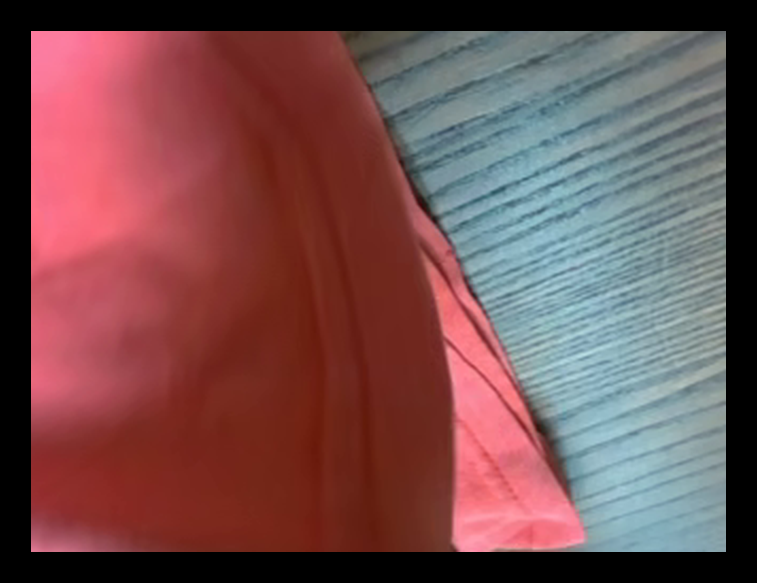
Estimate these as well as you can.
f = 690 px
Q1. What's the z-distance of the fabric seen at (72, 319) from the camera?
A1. 14.7 cm.

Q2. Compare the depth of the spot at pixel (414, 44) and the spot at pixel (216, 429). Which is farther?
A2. The spot at pixel (216, 429).

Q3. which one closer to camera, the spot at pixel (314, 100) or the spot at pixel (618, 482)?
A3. The spot at pixel (314, 100).

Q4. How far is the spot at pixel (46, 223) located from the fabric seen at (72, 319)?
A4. 2.2 cm.

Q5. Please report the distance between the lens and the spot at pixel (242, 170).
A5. 12.8 cm.

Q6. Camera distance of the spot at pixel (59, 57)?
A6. 11.9 cm.

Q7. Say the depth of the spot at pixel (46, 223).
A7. 13.6 cm.

